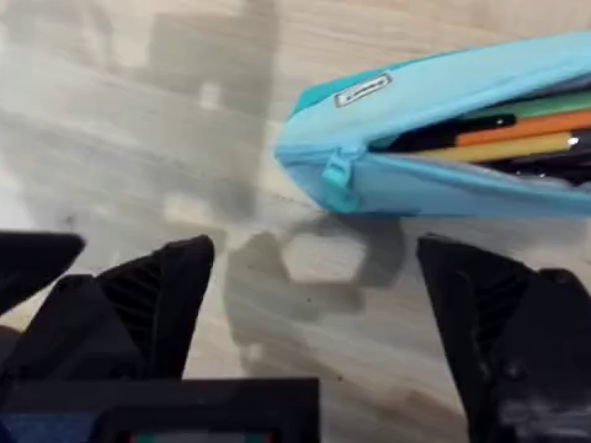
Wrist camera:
3D dist the pouch located at <493, 123> to the orange pen located at <584, 121> (cm) = 4.6
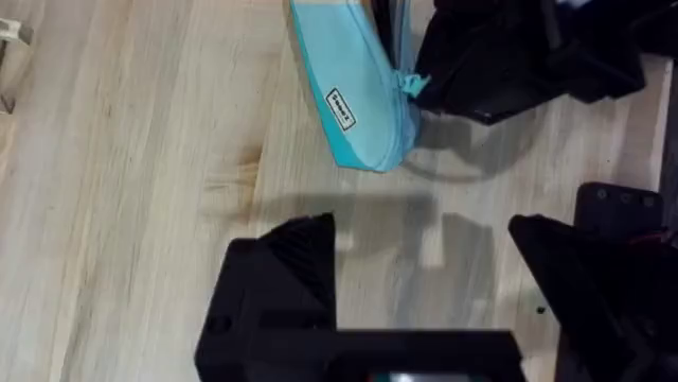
3D dist the spot at pixel <668, 106> to the bag located at <355, 96> (cm) = 29.6
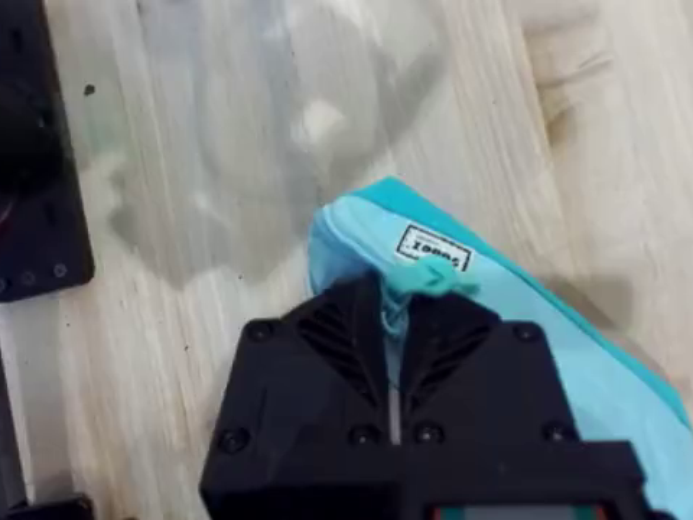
3D dist the spot at pixel <661, 161> to the bag located at <582, 373> (cm) = 16.4
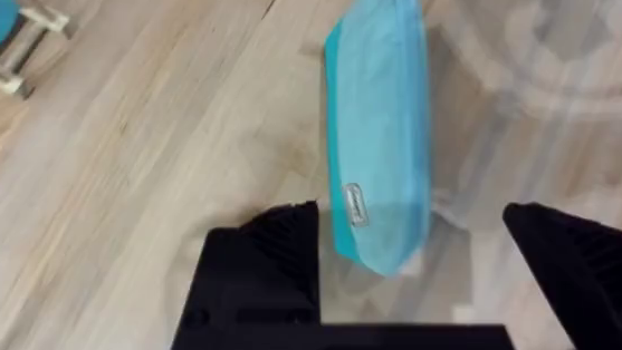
3D dist the spot at pixel <480, 259> to the small label located at <356, 205> (cm) = 13.0
